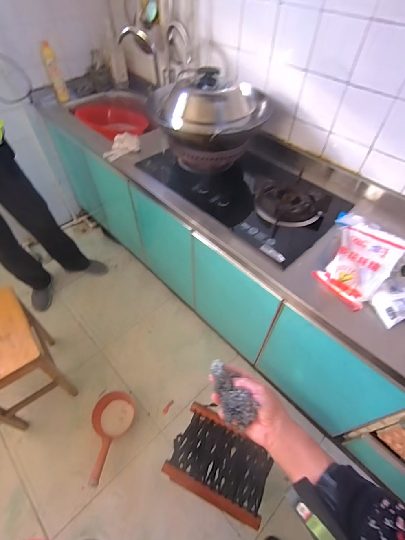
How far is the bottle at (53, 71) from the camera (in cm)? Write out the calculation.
Edge pixels: (42, 40), (64, 103)
True size: about 35.3 cm
Size in the image = sqrt((64 - 42)^2 + (103 - 40)^2) = 67 px
Focal length: about 280 px
Distance = focal length * true size / size in the image = 280 * 35.3 / 67 = 147.5 cm
